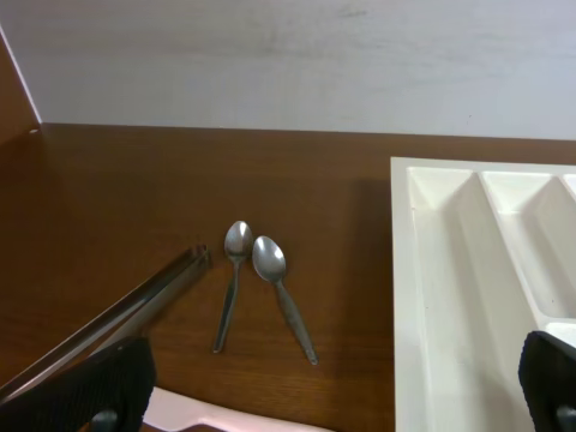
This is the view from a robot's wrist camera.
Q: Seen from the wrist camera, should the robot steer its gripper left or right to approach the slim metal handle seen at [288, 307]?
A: left
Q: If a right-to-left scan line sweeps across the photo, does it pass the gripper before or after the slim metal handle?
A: before
